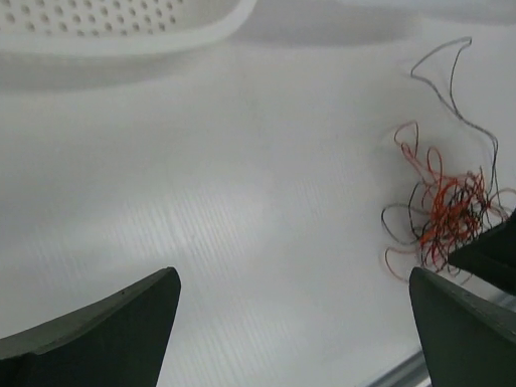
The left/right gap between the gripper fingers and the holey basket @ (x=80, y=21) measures 6.2 inches to the left.
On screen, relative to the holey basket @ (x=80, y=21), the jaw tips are lower.
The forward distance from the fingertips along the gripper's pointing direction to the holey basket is 9.5 inches.
